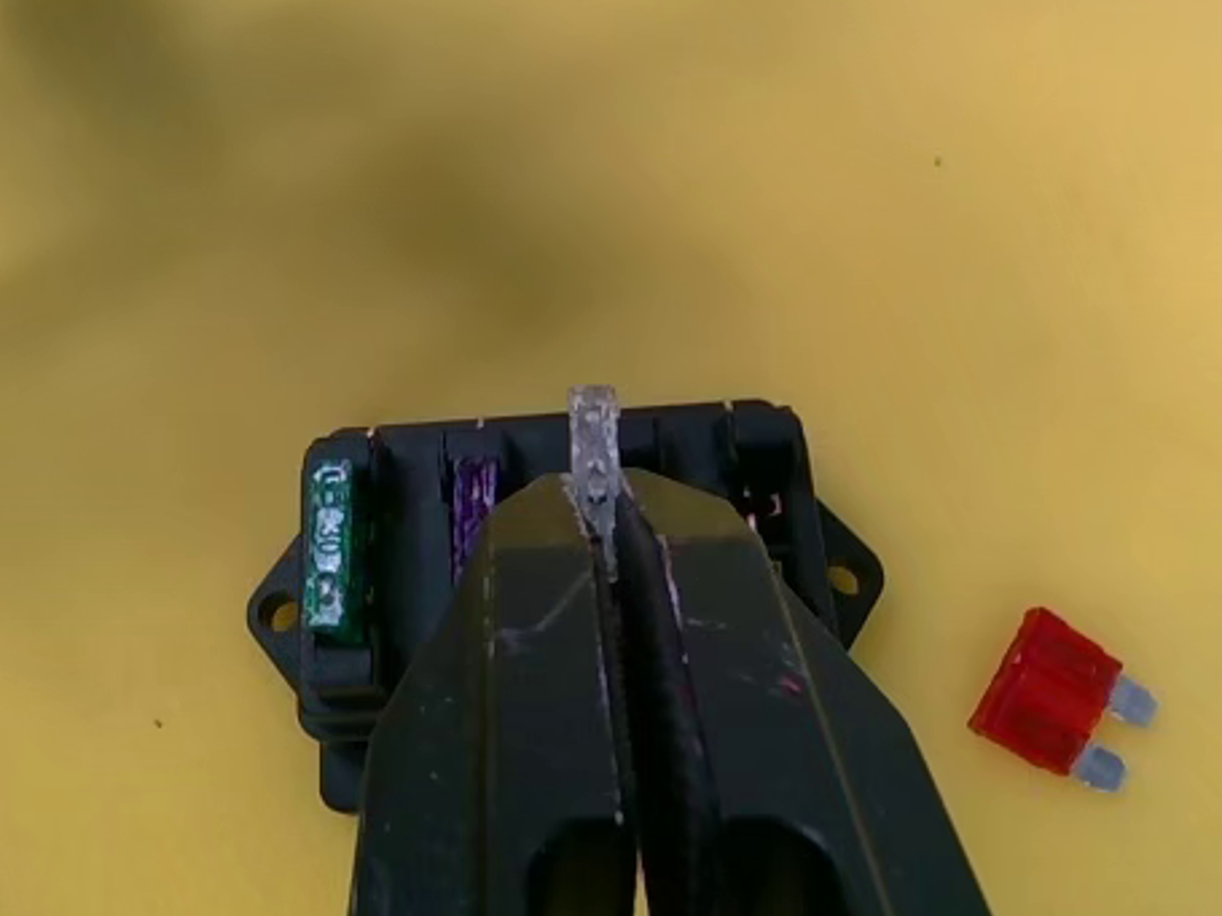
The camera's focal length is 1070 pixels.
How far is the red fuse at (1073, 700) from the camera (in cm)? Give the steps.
Real size ≈ 1.8 cm
Endpoints: (1039, 766), (1102, 647)
Size in pixels = √((1102 − 1039)² + (766 − 647)²) = 135 px
Depth = focal length × real size / size in pixels = 1070 × 1.8 / 135 = 14.3 cm
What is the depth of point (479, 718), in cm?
6.4
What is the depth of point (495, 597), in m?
0.071
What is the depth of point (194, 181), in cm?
17.2
